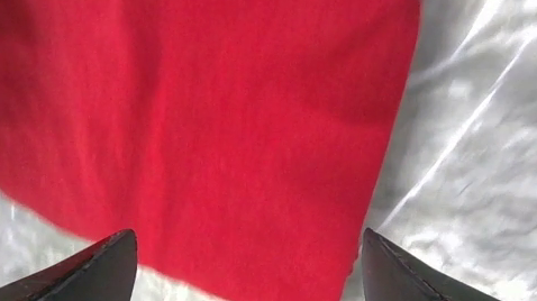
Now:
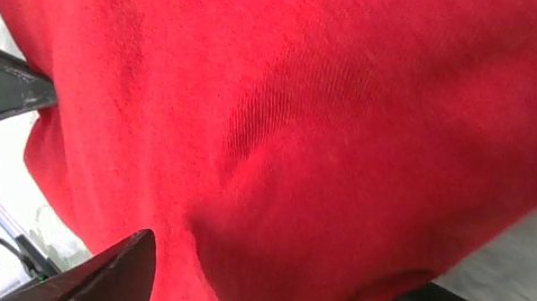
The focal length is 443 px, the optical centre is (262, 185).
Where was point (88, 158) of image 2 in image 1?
[87, 155]
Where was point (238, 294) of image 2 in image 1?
[219, 210]
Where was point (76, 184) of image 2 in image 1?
[69, 181]
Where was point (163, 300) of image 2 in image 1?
[156, 244]
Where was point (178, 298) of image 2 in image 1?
[169, 237]
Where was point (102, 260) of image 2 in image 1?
on the gripper
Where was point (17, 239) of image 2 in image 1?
out of view
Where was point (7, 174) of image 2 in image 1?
out of view
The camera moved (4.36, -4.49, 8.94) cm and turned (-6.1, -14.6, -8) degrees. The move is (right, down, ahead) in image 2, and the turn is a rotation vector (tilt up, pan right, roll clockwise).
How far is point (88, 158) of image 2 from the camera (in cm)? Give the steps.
Same point in image 1: (87, 155)
Lens distortion: small
Corrected for the turn = (87, 155) rotated by (6.1, 14.6, 8) degrees = (215, 95)
Disparity in x = 215 − 88 = 127 px
Pixels from centre = 215 − 262 = -47 px
Depth = (focal length × move right − pixels from centre × move ahead) ÷ disparity = (443 × 4.36 − (-47) × 8.94) ÷ 127 = (1931.48 − (-420.18)) ÷ 127 = 2351.66 ÷ 127 = 18.5 cm
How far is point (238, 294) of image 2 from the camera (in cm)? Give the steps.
Same point in image 1: (219, 210)
Lens distortion: small
Corrected for the turn = (219, 210) rotated by (6.1, 14.6, 8) degrees = (333, 164)
Disparity in y = 164 − 294 = -130 px
Pixels from centre = 164 − 185 = -21 px
Depth = (focal length × move down − pixels from centre × move ahead) ÷ disparity = (443 × (-4.49) − (-21) × 8.94) ÷ (-130) = (-1989.07 − (-187.74)) ÷ (-130) = -1801.33 ÷ (-130) = 13.9 cm
